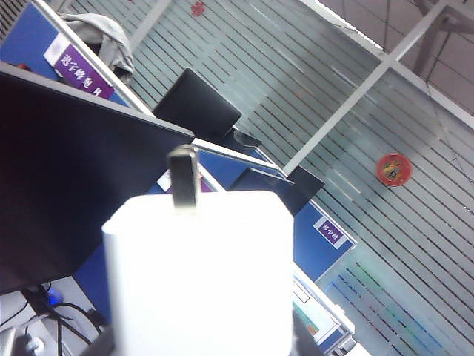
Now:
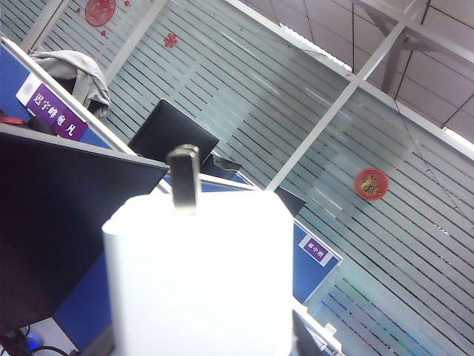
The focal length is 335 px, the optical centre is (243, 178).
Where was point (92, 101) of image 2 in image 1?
[116, 67]
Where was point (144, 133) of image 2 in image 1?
[168, 103]
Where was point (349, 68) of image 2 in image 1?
[380, 48]
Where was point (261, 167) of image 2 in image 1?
[281, 146]
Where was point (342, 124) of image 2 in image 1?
[369, 106]
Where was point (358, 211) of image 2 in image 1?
[377, 195]
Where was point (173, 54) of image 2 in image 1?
[199, 23]
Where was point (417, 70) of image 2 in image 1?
[452, 54]
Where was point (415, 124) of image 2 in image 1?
[446, 111]
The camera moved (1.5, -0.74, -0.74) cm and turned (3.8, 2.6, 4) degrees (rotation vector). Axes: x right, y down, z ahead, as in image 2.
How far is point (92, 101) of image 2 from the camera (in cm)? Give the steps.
In image 1: (116, 67)
Lens distortion: small
Corrected for the turn = (116, 67) rotated by (-3.8, -2.6, -4) degrees = (94, 99)
Parallax in x = 94 - 92 = 2 px, too small to triangulate
Depth by eye ~ 198.1 cm
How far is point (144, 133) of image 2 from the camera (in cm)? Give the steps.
In image 1: (168, 103)
Lens distortion: small
Corrected for the turn = (168, 103) rotated by (-3.8, -2.6, -4) degrees = (149, 131)
Parallax in x = 149 - 144 = 5 px, too small to triangulate
Depth by eye ~ 118.4 cm
